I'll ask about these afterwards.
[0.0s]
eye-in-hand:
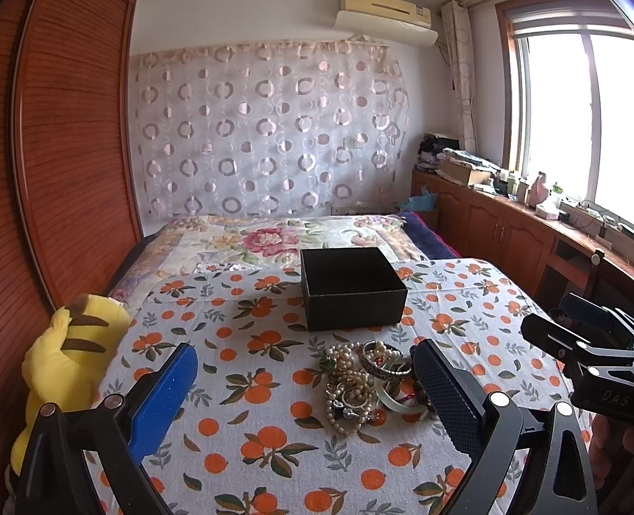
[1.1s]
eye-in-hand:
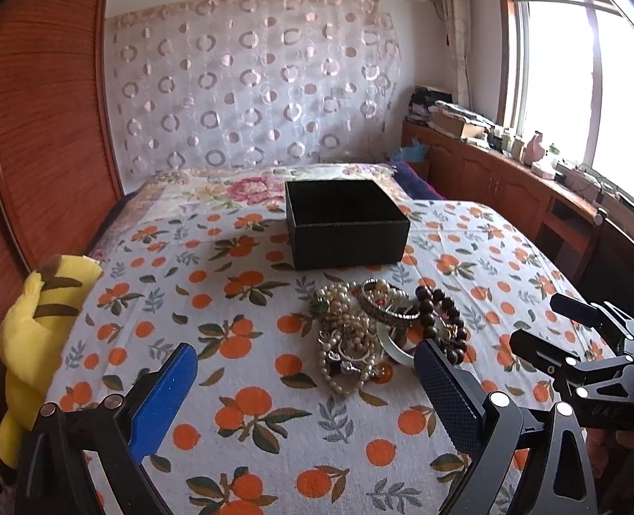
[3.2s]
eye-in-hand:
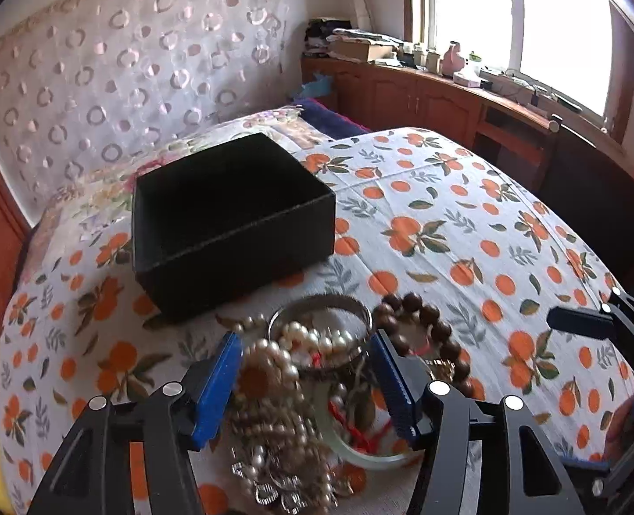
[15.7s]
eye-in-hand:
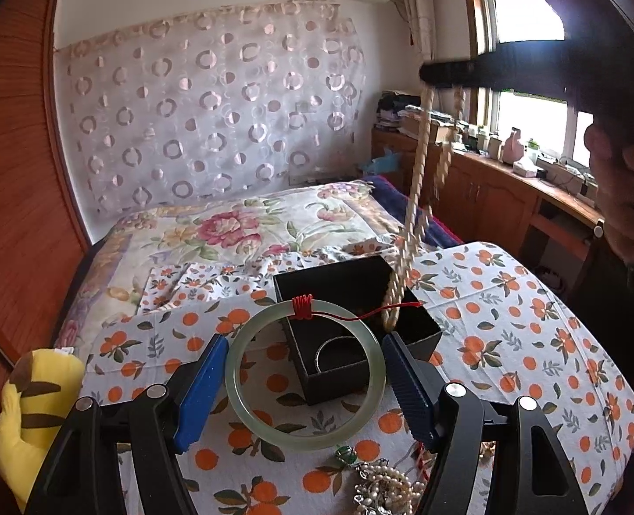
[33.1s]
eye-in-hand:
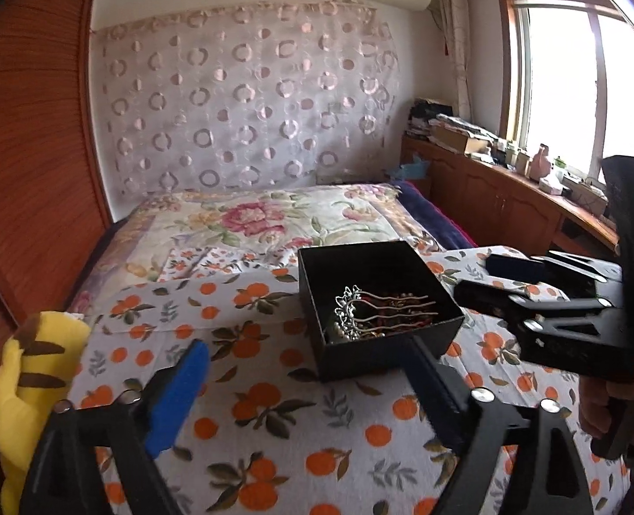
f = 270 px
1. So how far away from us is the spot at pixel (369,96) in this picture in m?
around 1.80 m
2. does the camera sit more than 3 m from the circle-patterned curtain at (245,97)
no
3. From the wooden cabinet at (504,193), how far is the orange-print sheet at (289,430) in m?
around 1.56 m
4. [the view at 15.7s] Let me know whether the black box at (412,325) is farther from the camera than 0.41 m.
no
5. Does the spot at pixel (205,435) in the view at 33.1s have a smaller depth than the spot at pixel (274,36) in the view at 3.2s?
yes
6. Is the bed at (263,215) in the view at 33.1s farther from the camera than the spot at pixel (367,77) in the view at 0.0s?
no
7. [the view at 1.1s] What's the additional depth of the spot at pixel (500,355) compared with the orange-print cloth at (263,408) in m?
around 0.03 m
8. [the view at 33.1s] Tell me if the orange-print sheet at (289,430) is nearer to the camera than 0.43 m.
yes
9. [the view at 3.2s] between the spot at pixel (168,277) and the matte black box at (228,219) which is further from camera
the matte black box at (228,219)
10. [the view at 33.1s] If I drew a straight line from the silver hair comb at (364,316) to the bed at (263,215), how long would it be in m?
around 0.92 m
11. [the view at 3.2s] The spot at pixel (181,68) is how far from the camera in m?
around 1.33 m
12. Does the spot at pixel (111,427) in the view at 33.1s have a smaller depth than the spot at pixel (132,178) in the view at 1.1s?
yes
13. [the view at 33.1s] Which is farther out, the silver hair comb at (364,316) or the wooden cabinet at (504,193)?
the wooden cabinet
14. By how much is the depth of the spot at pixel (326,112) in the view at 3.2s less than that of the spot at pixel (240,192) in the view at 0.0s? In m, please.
0.94 m
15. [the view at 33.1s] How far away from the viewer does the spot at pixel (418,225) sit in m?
around 1.10 m
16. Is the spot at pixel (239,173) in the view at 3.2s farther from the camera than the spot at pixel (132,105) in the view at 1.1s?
no
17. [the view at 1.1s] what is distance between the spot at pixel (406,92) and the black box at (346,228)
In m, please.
around 2.27 m
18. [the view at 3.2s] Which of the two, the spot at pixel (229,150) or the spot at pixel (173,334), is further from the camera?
the spot at pixel (229,150)
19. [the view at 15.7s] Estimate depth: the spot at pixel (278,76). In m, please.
around 1.62 m
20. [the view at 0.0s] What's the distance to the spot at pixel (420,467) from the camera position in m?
around 0.17 m
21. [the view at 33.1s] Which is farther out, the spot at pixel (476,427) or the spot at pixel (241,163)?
the spot at pixel (241,163)
